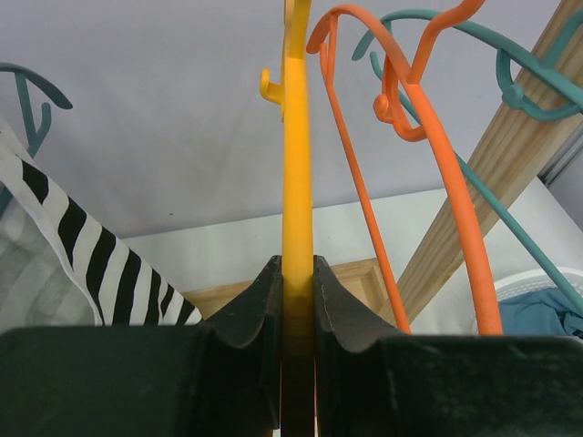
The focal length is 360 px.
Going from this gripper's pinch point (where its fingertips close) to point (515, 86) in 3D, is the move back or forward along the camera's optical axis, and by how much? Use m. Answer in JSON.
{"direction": "forward", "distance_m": 0.054}

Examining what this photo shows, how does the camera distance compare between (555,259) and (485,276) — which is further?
(555,259)

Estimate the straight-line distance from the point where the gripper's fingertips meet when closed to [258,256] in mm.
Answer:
545

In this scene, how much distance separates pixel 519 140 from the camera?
0.755 ft

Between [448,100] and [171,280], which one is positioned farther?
[171,280]

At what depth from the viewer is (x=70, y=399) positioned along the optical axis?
3.0 centimetres

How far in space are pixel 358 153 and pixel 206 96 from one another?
296mm

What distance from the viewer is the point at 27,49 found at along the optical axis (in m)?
0.407

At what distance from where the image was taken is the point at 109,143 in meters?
0.532

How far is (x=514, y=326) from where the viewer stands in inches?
22.82

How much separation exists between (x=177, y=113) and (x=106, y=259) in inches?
11.10

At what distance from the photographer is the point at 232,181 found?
0.651m

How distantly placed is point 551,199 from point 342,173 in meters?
0.491

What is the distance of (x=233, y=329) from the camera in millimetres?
76

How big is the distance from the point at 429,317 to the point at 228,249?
0.390 m

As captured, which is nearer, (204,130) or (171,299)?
(171,299)

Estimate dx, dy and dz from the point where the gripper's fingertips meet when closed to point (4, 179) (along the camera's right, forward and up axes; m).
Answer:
(-0.188, 0.077, 0.044)

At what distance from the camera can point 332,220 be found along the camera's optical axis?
0.738m

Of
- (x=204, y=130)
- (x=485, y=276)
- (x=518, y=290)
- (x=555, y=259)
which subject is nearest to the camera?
(x=485, y=276)

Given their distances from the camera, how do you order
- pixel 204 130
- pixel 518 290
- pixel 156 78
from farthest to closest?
pixel 518 290, pixel 204 130, pixel 156 78

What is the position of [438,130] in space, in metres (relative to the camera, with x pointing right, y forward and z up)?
(0.056, 0.140, 0.035)

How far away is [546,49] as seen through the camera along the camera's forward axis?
0.197 meters

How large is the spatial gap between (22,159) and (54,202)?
3.6 centimetres

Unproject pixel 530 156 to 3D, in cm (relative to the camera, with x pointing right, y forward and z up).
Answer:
(15.2, 22.8, 4.1)

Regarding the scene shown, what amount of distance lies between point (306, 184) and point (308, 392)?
68 millimetres

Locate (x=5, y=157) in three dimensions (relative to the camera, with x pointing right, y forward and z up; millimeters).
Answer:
(-193, 233, 41)

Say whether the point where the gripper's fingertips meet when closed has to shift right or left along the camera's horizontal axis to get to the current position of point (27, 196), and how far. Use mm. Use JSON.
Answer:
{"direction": "left", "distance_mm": 183}
